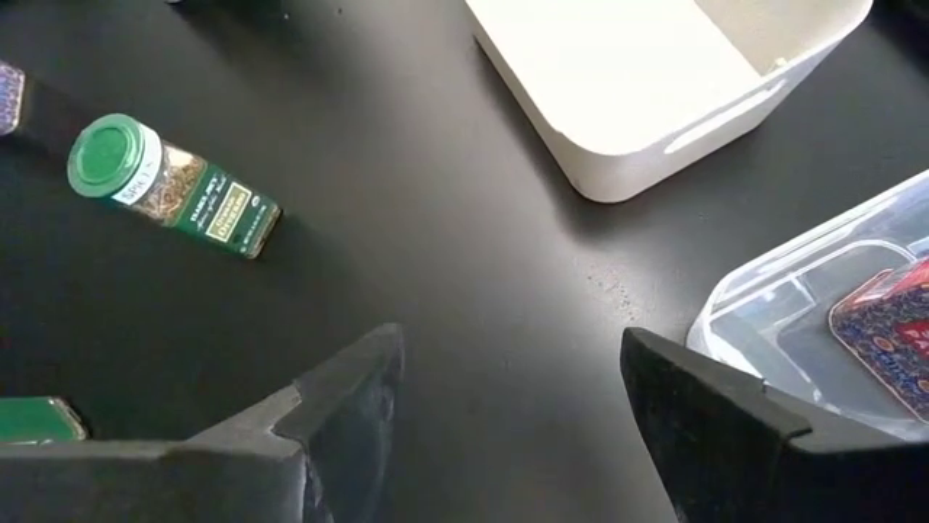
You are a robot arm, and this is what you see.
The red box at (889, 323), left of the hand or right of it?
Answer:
Right
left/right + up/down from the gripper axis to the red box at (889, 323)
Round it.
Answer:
Right 0.16 m, down 0.04 m
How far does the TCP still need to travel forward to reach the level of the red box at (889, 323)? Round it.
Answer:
0.08 m
